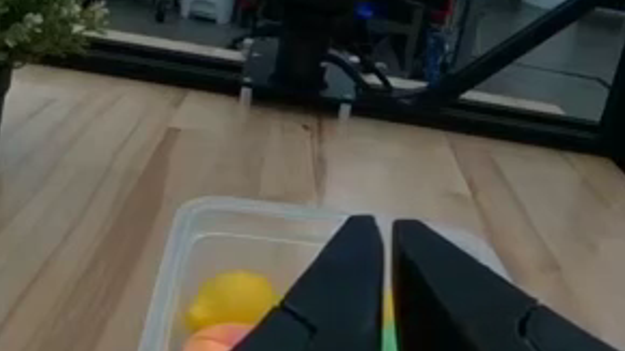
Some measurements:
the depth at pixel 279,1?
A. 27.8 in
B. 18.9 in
A.
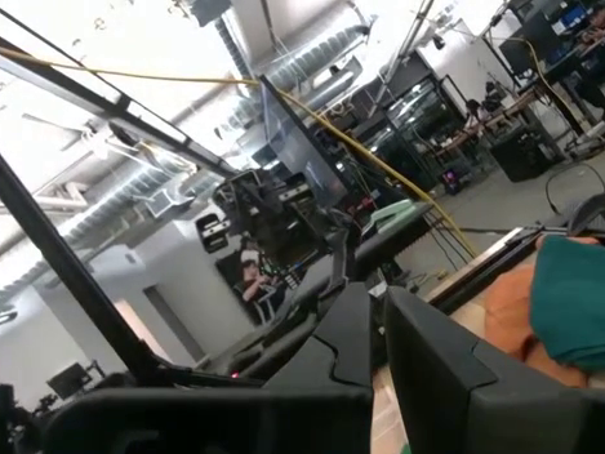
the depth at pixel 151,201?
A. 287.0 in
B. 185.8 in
B.
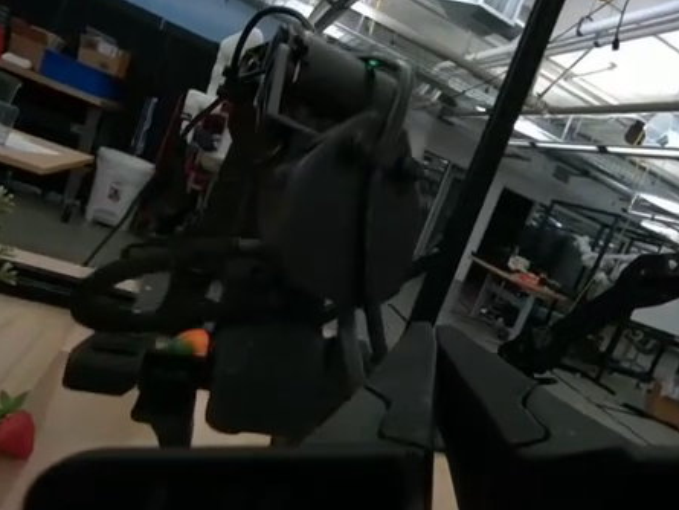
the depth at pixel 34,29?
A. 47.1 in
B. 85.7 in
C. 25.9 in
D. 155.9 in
D.
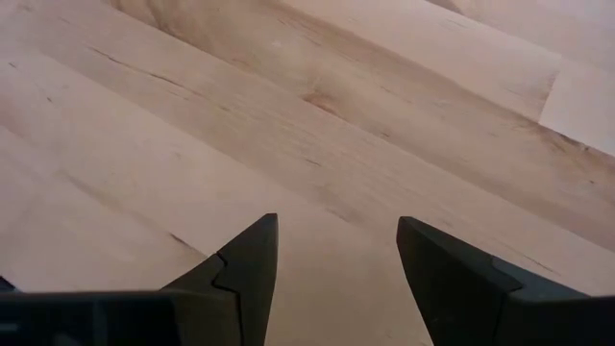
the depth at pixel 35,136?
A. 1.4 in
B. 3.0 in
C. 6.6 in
C.
